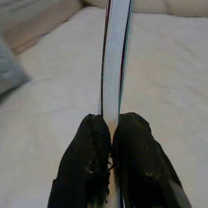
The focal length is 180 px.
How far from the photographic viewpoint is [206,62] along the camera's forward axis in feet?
1.805

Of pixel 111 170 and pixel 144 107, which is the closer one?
pixel 111 170

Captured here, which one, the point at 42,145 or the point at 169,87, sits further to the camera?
the point at 169,87

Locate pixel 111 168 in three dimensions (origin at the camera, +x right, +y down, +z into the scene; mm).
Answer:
(3, 27, 73)

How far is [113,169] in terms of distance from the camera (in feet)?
0.253

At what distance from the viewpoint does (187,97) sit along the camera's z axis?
0.425m

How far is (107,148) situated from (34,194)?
0.227 m

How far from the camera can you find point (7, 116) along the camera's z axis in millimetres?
344

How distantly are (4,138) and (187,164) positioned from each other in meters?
0.318

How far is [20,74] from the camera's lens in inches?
15.02

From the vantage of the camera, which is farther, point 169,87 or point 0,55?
point 169,87

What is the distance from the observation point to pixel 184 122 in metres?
0.368

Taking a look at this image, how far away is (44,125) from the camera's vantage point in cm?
33.5

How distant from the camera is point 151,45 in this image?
2.032 ft

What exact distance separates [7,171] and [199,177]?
0.300 metres

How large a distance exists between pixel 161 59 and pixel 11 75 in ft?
1.397

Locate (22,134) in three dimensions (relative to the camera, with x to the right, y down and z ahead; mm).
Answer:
(-150, 55, 316)

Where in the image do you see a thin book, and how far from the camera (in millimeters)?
(115, 52), 88 millimeters
